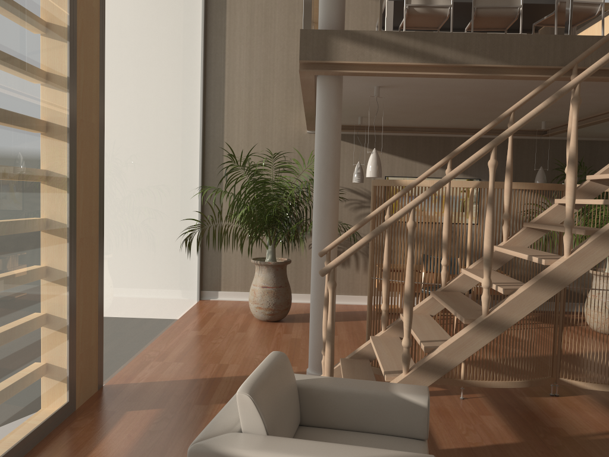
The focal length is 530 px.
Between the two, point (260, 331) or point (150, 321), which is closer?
point (150, 321)

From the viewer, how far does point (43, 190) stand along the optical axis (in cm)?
307

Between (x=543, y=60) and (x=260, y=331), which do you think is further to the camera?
(x=260, y=331)

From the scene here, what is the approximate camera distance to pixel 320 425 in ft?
8.32

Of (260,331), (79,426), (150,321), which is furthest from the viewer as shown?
(260,331)

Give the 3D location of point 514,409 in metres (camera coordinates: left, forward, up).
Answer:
(-1.51, 3.81, -1.31)

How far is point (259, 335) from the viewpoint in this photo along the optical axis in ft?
18.4

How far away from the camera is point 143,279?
4975mm

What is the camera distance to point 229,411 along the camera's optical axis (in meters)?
2.22

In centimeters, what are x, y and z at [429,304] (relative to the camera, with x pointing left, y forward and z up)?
(-89, 378, -55)

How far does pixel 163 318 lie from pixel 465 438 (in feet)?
11.4

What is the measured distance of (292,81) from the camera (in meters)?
7.27

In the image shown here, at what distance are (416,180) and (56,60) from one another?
2.45 meters

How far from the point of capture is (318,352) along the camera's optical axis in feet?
13.4

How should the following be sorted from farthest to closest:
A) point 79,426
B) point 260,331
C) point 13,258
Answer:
point 260,331
point 79,426
point 13,258

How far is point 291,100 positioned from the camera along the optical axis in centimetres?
728

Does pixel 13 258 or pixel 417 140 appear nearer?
pixel 13 258

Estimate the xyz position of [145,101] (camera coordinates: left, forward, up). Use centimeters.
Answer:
(147, 487, 117)

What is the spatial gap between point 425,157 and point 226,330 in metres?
3.61

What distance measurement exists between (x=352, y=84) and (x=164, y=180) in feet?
7.40

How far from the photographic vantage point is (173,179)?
5.93 m

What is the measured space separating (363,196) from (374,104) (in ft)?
6.54

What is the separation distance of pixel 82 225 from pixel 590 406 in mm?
3881
